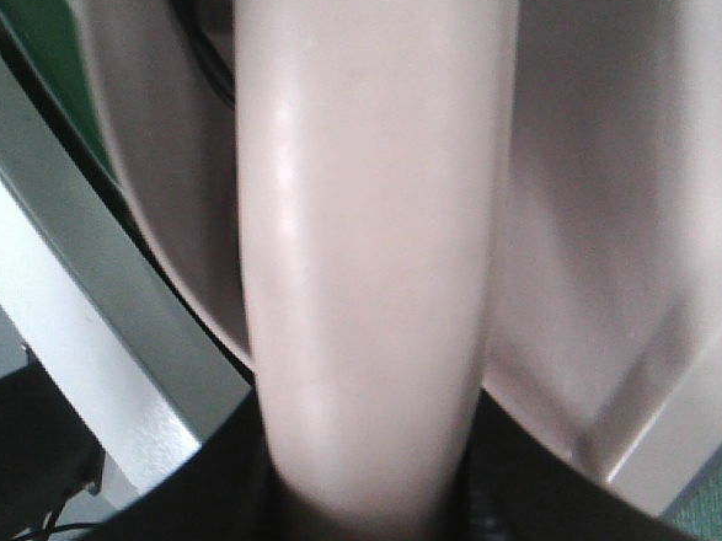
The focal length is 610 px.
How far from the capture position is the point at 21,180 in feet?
0.646

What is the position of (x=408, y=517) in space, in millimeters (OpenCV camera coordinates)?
(5, 27, 68)

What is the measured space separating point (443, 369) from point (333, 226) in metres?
0.024

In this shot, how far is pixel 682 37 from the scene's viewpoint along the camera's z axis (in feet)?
0.472

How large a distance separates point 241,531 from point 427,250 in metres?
0.039

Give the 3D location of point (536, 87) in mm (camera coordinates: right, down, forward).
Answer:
(48, -50, 164)

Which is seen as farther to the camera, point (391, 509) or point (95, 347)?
point (95, 347)

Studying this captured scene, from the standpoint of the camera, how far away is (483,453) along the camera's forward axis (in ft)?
0.268

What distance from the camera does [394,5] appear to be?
7.3 centimetres

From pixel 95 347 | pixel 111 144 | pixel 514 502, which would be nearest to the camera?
pixel 514 502

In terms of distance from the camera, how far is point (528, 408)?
18.8 centimetres

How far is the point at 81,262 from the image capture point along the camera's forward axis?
0.637 feet

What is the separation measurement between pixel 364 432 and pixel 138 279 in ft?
0.450

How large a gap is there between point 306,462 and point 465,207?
0.039 m

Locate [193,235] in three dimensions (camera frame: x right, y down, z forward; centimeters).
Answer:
(-4.3, -0.9, 15.6)

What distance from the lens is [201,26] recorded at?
0.511 ft

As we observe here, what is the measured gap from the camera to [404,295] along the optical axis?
7.9 cm

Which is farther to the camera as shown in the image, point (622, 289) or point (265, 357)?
point (622, 289)

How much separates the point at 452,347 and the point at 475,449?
0.56 inches

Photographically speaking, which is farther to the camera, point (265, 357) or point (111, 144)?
point (111, 144)

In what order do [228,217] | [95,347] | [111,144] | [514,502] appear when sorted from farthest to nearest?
[95,347], [228,217], [111,144], [514,502]

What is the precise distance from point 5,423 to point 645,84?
14.01 inches

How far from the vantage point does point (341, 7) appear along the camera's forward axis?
0.240 ft
